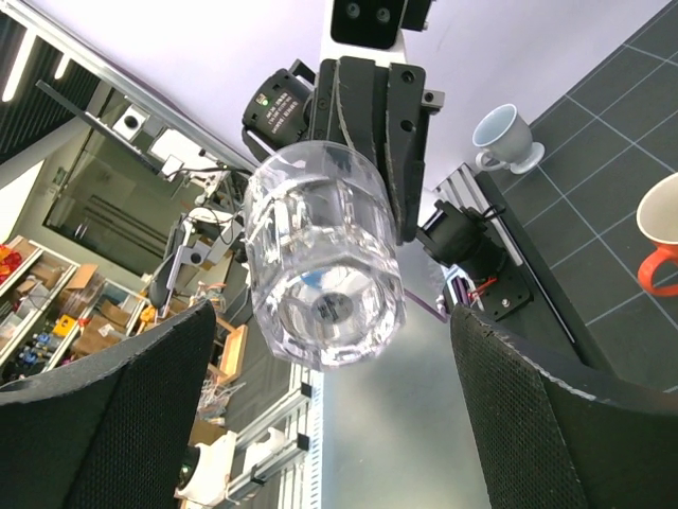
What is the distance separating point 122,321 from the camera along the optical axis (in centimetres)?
389.3

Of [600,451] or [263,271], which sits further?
[263,271]

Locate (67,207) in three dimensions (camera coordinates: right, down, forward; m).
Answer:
(-2.658, -0.455, 3.992)

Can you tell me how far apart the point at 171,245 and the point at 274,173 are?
78.8 centimetres

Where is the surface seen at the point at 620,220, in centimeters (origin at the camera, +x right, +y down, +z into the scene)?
(35.3, -4.3, 51.8)

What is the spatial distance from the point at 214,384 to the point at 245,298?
0.891 m

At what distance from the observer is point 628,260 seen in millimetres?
481

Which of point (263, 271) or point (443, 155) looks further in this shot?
point (443, 155)

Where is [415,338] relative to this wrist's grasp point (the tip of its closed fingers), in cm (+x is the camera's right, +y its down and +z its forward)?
(13.0, 12.6, 55.5)

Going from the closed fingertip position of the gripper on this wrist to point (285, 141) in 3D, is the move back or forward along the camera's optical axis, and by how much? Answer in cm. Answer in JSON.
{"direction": "forward", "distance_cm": 16.7}

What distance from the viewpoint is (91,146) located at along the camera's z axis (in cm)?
395.4

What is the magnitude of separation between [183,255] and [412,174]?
2.552 ft

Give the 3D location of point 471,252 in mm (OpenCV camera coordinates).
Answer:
(190, -2, 599)

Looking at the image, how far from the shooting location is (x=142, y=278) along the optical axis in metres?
4.295

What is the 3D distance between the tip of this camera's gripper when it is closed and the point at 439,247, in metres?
0.448

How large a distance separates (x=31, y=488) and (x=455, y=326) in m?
0.116

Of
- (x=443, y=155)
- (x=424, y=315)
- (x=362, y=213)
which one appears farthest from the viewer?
(x=443, y=155)

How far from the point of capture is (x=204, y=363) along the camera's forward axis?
134mm

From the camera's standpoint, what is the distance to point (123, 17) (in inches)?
27.78

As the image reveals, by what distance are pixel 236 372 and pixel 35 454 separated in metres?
3.697

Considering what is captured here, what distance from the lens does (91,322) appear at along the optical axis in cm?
367.2

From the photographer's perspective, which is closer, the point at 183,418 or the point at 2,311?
the point at 183,418

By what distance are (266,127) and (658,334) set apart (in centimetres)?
43.0

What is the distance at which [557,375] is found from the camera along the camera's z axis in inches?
3.17

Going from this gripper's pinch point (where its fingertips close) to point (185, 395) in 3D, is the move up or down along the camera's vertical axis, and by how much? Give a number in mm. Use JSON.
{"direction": "down", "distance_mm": 22}

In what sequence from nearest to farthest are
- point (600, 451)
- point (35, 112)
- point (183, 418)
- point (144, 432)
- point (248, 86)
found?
point (600, 451)
point (144, 432)
point (183, 418)
point (248, 86)
point (35, 112)

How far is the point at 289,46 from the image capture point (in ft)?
2.408
